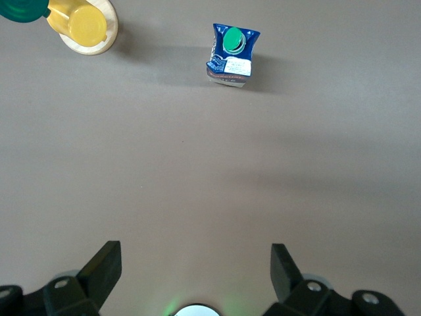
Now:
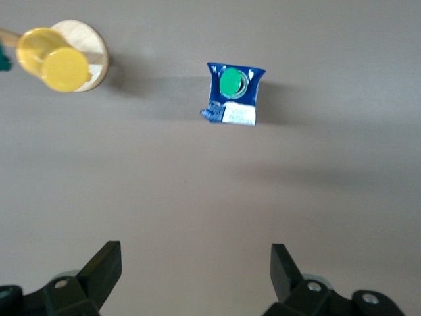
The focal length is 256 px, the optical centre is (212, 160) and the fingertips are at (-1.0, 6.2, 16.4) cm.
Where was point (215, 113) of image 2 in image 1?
[218, 65]
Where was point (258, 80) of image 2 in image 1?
[254, 40]
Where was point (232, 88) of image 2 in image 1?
[233, 44]
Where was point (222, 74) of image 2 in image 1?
[226, 32]
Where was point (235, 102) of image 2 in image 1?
[234, 57]
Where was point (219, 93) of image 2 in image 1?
[222, 49]
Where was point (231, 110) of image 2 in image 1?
[232, 63]
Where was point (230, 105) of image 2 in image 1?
[231, 59]
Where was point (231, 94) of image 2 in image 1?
[232, 50]
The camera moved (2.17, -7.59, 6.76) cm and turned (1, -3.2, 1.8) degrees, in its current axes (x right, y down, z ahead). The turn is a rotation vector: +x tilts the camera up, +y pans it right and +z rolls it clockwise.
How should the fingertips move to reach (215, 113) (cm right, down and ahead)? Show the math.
Same point in image 1: (218, 65)
Lens distortion: small
Without the rotation = (218, 65) rotated by (-1, 3.2, -1.8) degrees = (229, 69)
Parallax in y = 69 - 113 = -44 px
Pixels from centre = 69 - 160 = -91 px
Depth = (focal length * move down - pixels from centre * move ahead) / parallax = (256 * (-7.59) - (-91) * 6.76) / (-44) = (-1943.04 - (-615.16)) / (-44) = -1327.88 / (-44) = 30.2 cm
Right of the camera = (x - centre x) * depth / focal length = (215 - 212) * 30.2 / 256 = 0.4 cm
Down from the camera = (y - centre y) * depth / focal length = (113 - 160) * 30.2 / 256 = -5.5 cm
Offset = (right, down, depth) - fingertips = (0.4, -5.5, 30.2) - (-1.0, 6.2, 16.4) = (1.4, -11.7, 13.8) cm
If I closed now, would that point be between the fingertips? no
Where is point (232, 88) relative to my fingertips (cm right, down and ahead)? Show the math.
Same point in image 1: (233, 44)
Lens distortion: small
Without the rotation = (233, 44) rotated by (-1, 3.2, -1.8) degrees = (244, 48)
Parallax in y = 48 - 88 = -40 px
Pixels from centre = 48 - 160 = -112 px
Depth = (focal length * move down - pixels from centre * move ahead) / parallax = (256 * (-7.59) - (-112) * 6.76) / (-40) = (-1943.04 - (-757.12)) / (-40) = -1185.92 / (-40) = 29.6 cm
Right of the camera = (x - centre x) * depth / focal length = (232 - 212) * 29.6 / 256 = 2.3 cm
Down from the camera = (y - centre y) * depth / focal length = (88 - 160) * 29.6 / 256 = -8.3 cm
Offset = (right, down, depth) - fingertips = (2.3, -8.3, 29.6) - (-1.0, 6.2, 16.4) = (3.3, -14.5, 13.2) cm
If I closed now, would that point be between the fingertips? no
